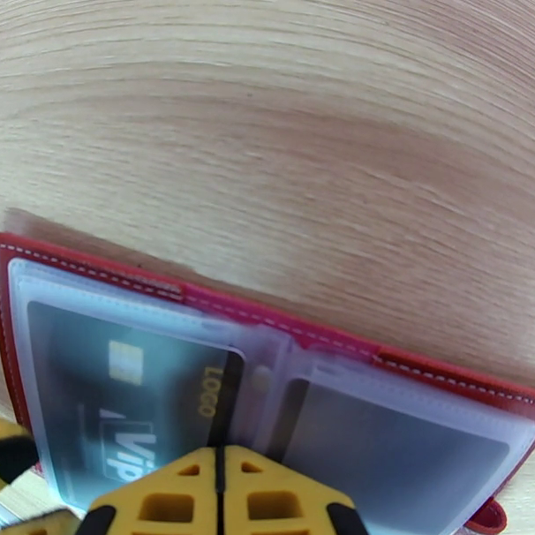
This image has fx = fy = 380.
Q: For the grey credit card located at x=139, y=397, what's the left/right correction for the gripper? A rough figure will do. Reply in plain English.
A: Relative to the jaws, the side-to-side position of the grey credit card located at x=139, y=397 is 2 cm left.
Q: Is the grey credit card located at x=139, y=397 higher or lower than the gripper's aim point in the wrist camera, and by what distance? A rough figure will do. Reply in plain English.
A: In the end effector frame, the vertical misalignment between the approach axis and the grey credit card located at x=139, y=397 is 2 cm up.
